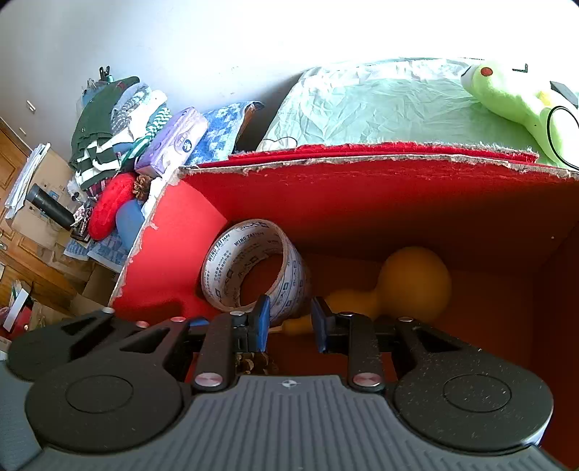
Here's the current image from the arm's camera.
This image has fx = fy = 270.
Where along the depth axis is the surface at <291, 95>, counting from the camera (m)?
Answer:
0.457 m.
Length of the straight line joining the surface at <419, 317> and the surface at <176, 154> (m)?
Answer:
Around 0.486 m, point to point.
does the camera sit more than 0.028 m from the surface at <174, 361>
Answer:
yes
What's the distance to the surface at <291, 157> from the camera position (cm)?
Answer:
Its depth is about 15.3 cm.
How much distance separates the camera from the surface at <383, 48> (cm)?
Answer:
The camera is 40.4 cm from the surface at <383, 48>.
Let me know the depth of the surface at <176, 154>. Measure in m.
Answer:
0.472 m, roughly.
